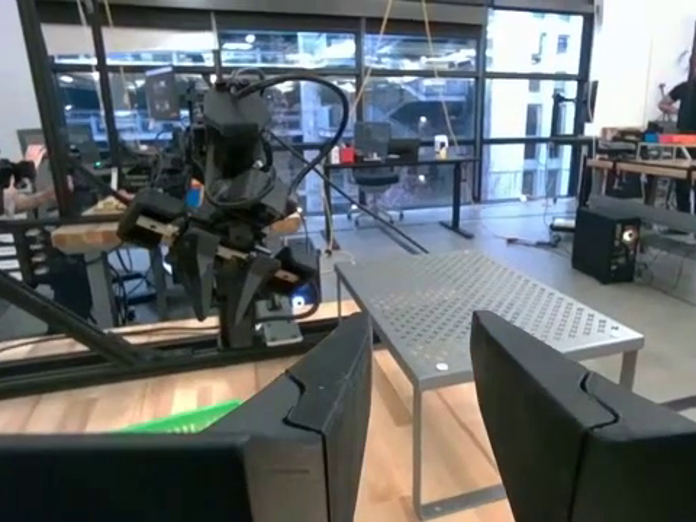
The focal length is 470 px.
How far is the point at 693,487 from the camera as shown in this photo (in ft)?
0.134

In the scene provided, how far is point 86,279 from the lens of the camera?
1.654 meters

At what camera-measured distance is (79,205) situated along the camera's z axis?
68.68 inches

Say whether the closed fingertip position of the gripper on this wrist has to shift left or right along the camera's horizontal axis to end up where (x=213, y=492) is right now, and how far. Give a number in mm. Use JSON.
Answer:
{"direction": "left", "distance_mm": 29}

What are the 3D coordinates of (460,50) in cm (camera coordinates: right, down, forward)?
(105.1, -196.4, 432.3)

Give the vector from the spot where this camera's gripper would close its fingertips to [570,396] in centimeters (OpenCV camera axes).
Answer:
(1.2, 0.2, -4.2)

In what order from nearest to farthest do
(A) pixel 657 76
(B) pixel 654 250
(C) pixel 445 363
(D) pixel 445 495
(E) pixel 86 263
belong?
(C) pixel 445 363, (D) pixel 445 495, (E) pixel 86 263, (B) pixel 654 250, (A) pixel 657 76

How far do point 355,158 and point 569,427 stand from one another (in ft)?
12.995

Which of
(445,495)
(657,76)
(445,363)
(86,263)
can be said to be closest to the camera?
(445,363)

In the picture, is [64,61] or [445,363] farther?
[64,61]

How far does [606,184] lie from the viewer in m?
3.372

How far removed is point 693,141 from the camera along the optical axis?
2.789 metres

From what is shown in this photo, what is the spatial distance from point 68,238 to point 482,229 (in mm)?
3644

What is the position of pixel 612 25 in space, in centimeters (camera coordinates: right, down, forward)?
(205.7, -183.3, 349.1)

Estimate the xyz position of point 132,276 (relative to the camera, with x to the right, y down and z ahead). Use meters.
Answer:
(-1.241, 0.088, 2.858)

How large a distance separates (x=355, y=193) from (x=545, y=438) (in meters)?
4.565

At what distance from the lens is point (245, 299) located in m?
0.466

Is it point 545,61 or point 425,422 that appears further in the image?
point 545,61

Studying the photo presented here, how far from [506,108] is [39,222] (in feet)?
13.499

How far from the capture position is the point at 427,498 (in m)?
0.417

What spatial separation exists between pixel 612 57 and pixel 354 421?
4311 millimetres

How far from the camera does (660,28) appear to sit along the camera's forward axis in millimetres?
3350

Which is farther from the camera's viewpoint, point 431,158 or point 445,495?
point 431,158

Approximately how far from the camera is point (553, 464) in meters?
0.067

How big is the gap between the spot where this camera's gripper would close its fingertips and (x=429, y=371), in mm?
269

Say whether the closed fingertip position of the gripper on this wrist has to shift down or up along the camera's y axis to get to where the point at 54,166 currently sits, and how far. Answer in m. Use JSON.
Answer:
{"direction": "up", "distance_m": 0.338}

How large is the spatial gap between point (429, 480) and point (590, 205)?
11.189ft
